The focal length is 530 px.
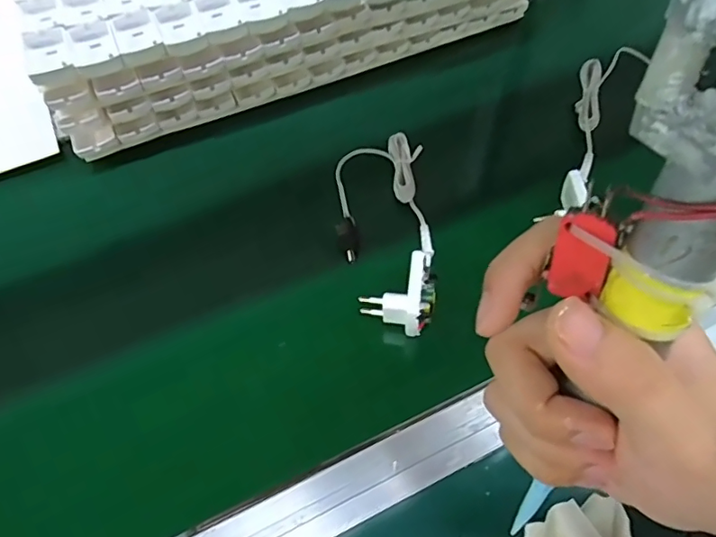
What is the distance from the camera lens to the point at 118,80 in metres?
0.492

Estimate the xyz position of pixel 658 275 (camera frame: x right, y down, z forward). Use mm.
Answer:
(81, 2, 142)

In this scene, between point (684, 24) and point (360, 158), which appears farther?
point (360, 158)

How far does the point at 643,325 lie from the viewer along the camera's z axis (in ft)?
0.503

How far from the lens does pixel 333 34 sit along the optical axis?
0.546 metres

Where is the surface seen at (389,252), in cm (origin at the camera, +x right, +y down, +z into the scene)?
(3.1, -1.5, 52.2)

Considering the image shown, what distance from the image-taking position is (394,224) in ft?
1.685

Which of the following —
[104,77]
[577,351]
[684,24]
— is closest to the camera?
[684,24]

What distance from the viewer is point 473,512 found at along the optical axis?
34.2 centimetres

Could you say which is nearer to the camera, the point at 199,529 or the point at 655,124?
the point at 655,124

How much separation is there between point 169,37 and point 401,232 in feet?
0.961

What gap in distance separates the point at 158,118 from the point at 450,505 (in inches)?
16.99

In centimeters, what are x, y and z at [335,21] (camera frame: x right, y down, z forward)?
(-2.2, -24.9, 53.9)

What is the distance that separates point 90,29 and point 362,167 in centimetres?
28.6

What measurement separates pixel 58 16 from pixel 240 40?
18.9cm

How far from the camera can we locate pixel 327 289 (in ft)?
1.774

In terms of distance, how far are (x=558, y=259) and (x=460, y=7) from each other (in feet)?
1.650

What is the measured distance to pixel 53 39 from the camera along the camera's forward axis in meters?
0.498

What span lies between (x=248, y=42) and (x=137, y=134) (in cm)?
14.0

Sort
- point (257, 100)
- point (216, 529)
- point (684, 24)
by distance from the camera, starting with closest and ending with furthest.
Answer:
1. point (684, 24)
2. point (216, 529)
3. point (257, 100)

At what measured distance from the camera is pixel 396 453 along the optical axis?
14.61 inches

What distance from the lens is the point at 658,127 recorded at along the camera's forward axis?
124 mm

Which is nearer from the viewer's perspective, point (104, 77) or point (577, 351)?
point (577, 351)
